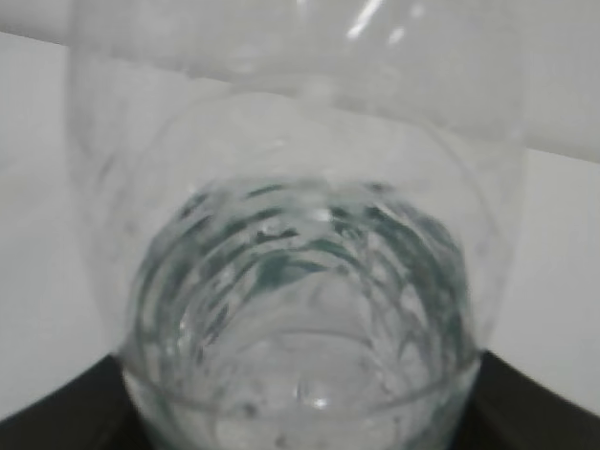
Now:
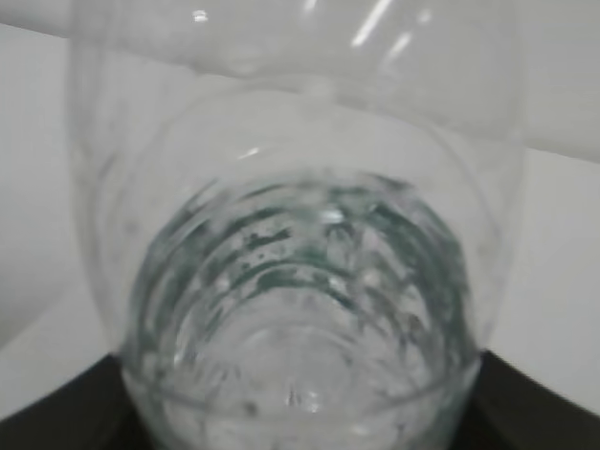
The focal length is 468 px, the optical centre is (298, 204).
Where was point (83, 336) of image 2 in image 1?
[56, 377]
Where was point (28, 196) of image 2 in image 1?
[13, 213]
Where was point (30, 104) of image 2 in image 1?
[27, 113]
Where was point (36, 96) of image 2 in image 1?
[35, 104]
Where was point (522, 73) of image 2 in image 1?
[559, 67]
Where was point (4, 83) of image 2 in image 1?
[3, 92]
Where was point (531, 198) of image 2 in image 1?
[572, 209]
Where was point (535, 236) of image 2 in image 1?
[578, 254]
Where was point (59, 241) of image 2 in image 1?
[41, 264]
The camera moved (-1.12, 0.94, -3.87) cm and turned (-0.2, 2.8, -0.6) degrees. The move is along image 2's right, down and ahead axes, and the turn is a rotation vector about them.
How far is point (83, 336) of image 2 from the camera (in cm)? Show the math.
Match in image 1: (56, 377)
Lens distortion: small
Without the rotation = (56, 377) rotated by (0.2, -2.8, 0.6) degrees = (25, 377)
Disparity in x = 25 − 83 = -58 px
Pixels from centre = 25 − 298 = -273 px
Depth = (focal length × move right − pixels from centre × move ahead) / disparity = (468 × (-1.12) − (-273) × (-3.87)) / (-58) = (-524.16 − 1056.51) / (-58) = -1580.67 / (-58) = 27.3 cm
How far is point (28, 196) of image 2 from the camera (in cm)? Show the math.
Match in image 1: (13, 213)
Lens distortion: small
Without the rotation = (13, 213) rotated by (0.2, -2.8, 0.6) degrees = (-19, 208)
Disparity in x = -19 − 28 = -47 px
Pixels from centre = -19 − 298 = -317 px
Depth = (focal length × move right − pixels from centre × move ahead) / disparity = (468 × (-1.12) − (-317) × (-3.87)) / (-47) = (-524.16 − 1226.79) / (-47) = -1750.95 / (-47) = 37.3 cm
